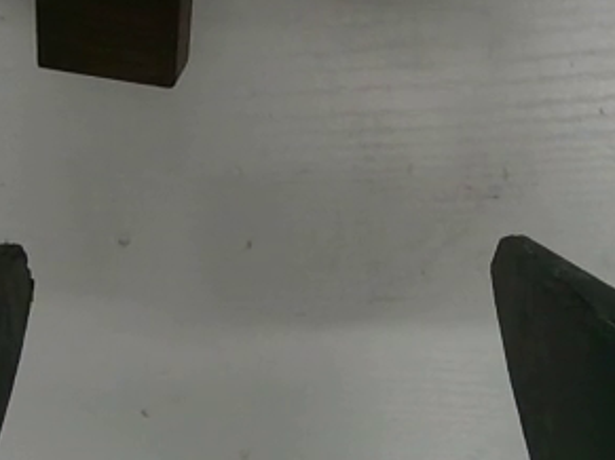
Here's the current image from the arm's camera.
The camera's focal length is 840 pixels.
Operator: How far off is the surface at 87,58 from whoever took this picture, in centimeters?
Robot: Around 16.9 cm
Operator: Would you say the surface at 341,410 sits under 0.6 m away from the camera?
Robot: Yes
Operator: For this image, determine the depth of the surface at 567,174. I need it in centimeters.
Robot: Around 19.1 cm
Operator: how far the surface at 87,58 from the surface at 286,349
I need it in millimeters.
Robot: Around 101 mm
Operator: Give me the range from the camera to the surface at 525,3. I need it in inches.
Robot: Around 6.6 in
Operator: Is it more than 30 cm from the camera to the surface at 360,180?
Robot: No
